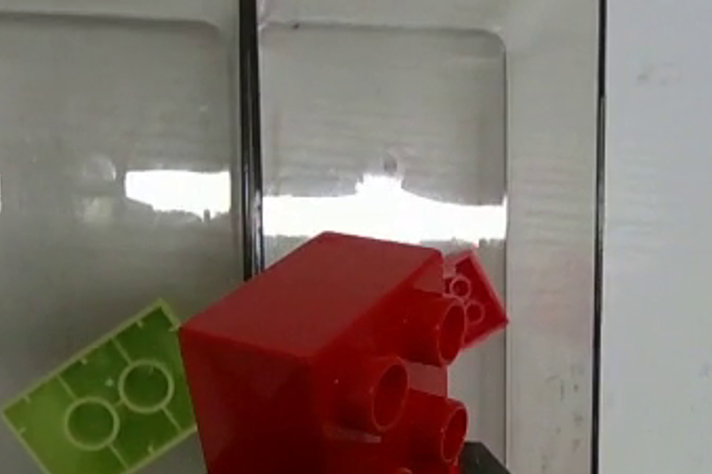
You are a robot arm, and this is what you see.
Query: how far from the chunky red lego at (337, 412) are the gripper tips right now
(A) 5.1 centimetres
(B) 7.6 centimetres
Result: A
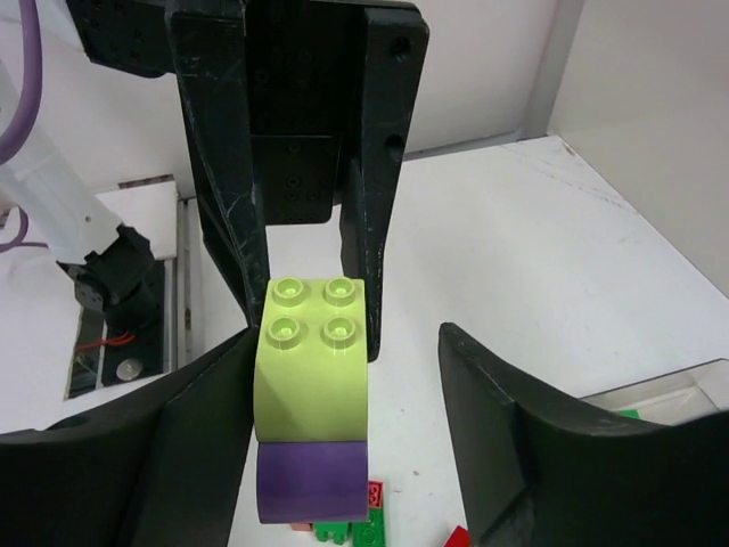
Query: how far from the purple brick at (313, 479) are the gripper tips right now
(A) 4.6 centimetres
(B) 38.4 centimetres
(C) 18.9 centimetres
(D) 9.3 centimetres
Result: A
